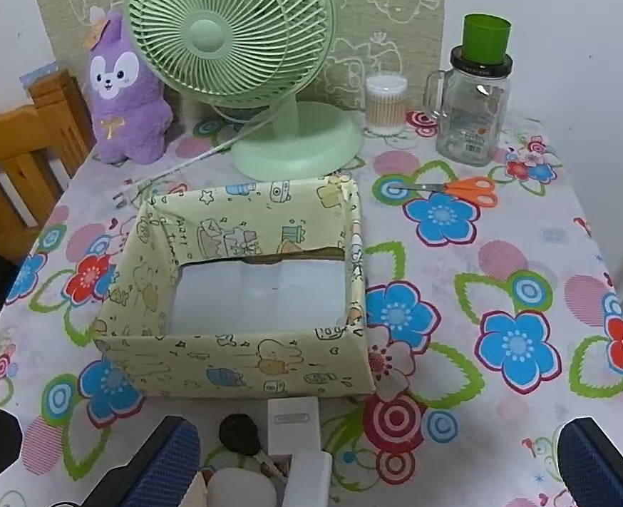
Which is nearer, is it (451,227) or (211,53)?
(211,53)

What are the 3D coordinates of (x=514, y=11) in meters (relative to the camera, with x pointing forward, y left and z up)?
(0.491, -0.261, 0.343)

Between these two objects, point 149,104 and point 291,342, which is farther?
point 149,104

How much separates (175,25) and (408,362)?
0.369 metres

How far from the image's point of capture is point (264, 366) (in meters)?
0.294

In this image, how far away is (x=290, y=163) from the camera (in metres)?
0.533

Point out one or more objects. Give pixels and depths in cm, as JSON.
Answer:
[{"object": "pale yellow cartoon-print box", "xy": [239, 362], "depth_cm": 29.1}]

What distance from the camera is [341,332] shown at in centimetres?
26.9

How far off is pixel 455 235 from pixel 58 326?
44.6cm

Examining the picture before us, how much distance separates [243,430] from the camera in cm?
32.9

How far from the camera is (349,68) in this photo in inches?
23.42

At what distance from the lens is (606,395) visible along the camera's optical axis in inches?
11.96

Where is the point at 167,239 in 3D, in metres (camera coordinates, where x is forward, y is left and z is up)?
(0.408, 0.140, 0.015)

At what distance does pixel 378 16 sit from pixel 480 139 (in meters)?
0.223

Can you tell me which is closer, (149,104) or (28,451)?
(28,451)

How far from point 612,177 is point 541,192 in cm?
33.1

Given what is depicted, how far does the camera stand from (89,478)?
313 mm

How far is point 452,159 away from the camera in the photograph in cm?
53.5
